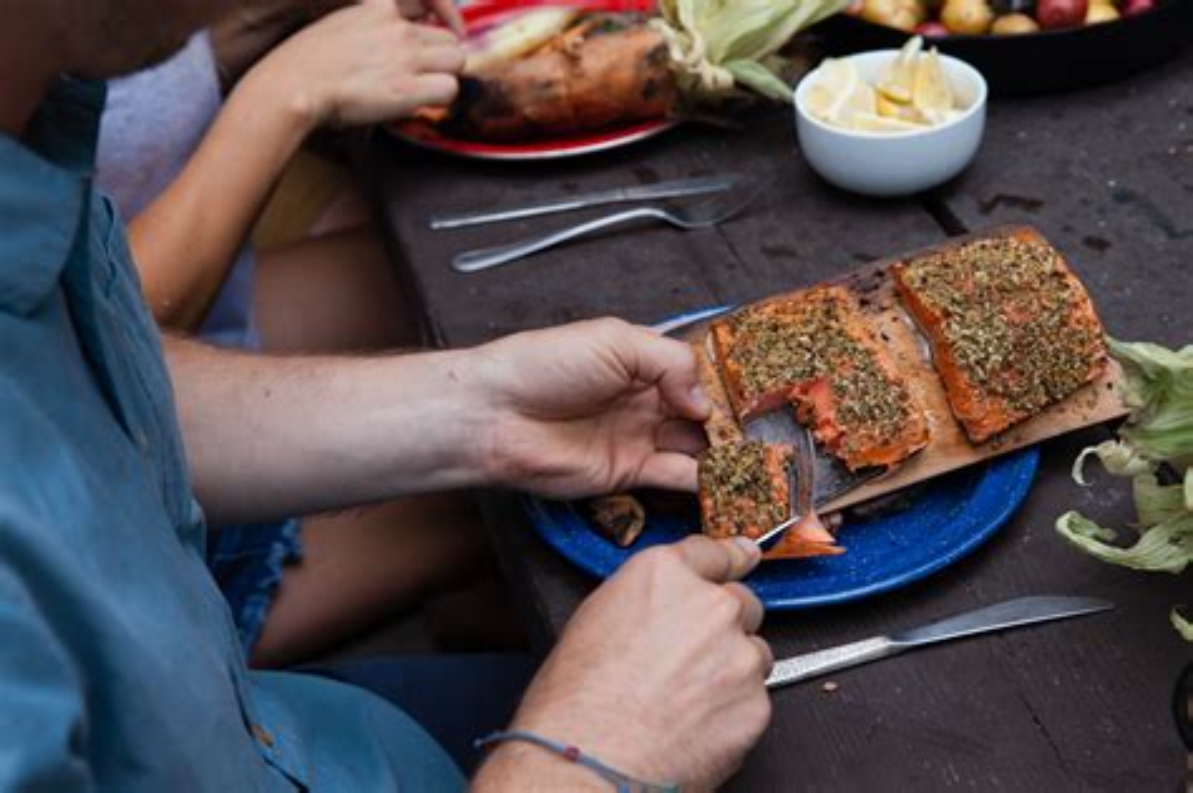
the metal fork at pixel (x=615, y=220) major axis length: 0.7ft.
which farther the serving knife at pixel (x=935, y=635) or the metal fork at pixel (x=615, y=220): The metal fork.
true width of the grilled salmon fillet at pixel (x=1002, y=328): 0.3ft.
